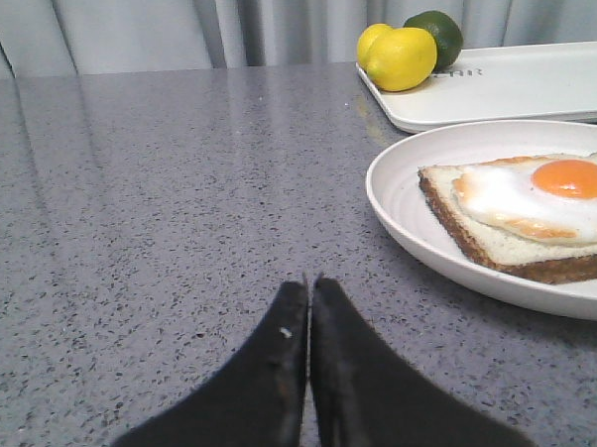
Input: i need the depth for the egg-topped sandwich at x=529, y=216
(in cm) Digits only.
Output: 23.1
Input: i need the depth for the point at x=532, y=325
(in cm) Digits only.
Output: 20.4
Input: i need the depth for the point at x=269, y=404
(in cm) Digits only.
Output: 6.8
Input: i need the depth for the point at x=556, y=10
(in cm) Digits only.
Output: 67.5
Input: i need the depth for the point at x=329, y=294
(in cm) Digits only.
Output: 11.0
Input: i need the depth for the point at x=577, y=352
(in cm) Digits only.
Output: 19.0
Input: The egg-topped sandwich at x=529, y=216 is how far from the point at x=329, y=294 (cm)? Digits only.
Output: 16.0
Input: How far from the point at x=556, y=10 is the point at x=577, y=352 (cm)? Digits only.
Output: 65.3
